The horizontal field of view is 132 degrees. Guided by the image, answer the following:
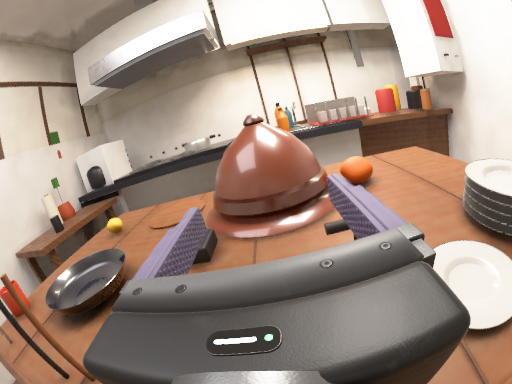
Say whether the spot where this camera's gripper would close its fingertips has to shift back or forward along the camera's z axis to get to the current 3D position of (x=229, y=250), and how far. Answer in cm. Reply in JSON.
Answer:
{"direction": "forward", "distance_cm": 34.2}

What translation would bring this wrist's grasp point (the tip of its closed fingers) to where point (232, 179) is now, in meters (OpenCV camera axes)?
(-0.072, -0.045, 0.420)

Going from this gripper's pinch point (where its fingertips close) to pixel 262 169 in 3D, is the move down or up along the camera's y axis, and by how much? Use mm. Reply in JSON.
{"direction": "up", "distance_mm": 69}

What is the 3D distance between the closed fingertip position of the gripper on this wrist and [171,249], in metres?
0.087

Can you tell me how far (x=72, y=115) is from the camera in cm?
203.8

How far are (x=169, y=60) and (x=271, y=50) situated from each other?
119.1cm

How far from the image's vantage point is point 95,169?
1.951m

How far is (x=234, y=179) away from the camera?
60.1 centimetres

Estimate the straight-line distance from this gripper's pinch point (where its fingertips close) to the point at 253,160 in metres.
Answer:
0.410

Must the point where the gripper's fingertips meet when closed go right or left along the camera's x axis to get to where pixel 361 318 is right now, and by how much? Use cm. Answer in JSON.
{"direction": "right", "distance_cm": 1.7}

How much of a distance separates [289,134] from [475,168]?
539 millimetres

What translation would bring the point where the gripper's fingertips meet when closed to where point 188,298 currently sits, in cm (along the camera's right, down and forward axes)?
(-2.9, 2.4, -12.1)

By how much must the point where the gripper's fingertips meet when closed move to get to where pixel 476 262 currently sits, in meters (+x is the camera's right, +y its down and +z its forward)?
(0.365, 0.108, 0.042)

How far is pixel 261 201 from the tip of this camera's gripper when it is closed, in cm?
37.9

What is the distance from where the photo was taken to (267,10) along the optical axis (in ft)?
5.747

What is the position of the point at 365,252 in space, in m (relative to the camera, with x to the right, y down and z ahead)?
(0.035, 0.019, 0.063)

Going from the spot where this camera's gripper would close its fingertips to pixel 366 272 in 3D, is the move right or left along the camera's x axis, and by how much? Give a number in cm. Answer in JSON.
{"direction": "right", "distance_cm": 2.5}

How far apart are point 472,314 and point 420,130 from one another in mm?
2103

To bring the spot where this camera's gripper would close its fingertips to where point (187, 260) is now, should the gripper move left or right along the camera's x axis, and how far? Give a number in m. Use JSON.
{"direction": "left", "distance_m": 0.054}

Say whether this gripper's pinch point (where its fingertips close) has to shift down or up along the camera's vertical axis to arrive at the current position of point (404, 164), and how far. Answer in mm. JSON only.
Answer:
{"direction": "up", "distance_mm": 122}
